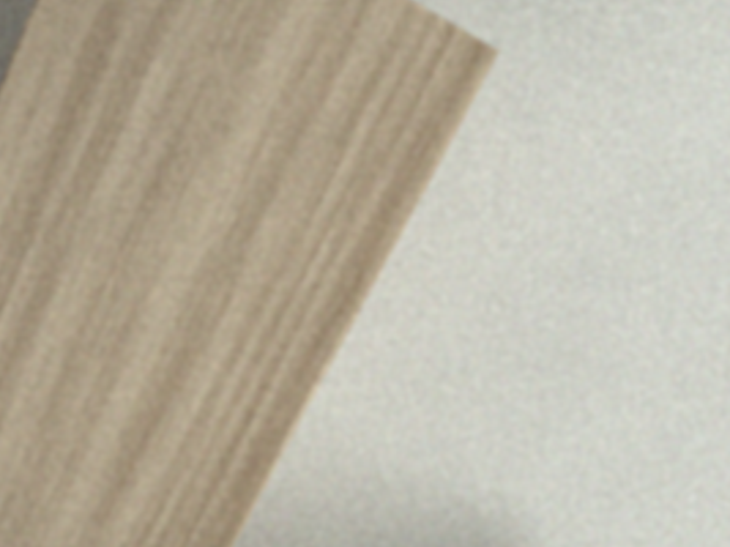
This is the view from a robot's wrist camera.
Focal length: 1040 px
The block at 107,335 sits 87mm from the camera.
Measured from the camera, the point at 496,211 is 108mm away.
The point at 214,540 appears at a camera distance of 90mm.
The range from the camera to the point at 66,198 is 85mm.
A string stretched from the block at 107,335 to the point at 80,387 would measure 5mm.
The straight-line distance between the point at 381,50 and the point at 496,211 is 32mm.
